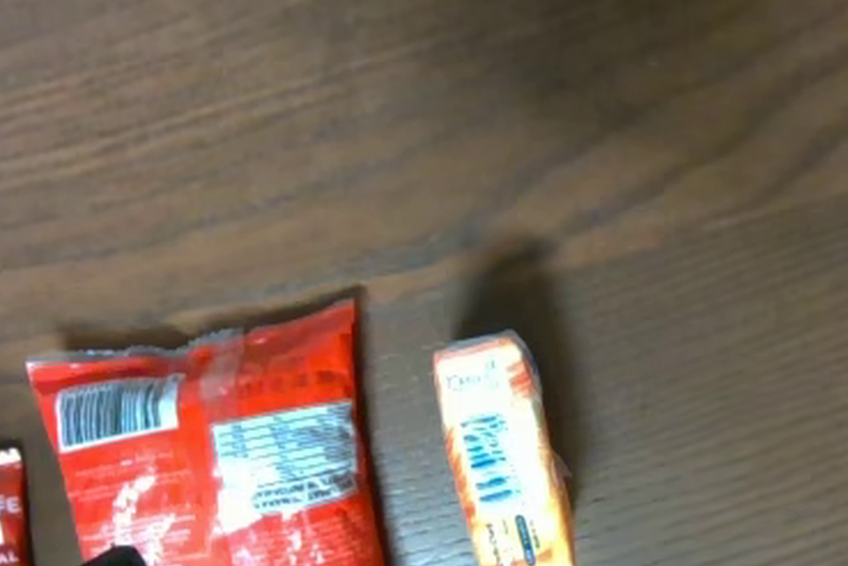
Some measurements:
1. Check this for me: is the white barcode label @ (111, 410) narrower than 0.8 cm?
Nope
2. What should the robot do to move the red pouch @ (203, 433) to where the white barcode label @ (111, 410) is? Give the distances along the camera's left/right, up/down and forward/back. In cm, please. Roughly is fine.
left 3, up 1, forward 0
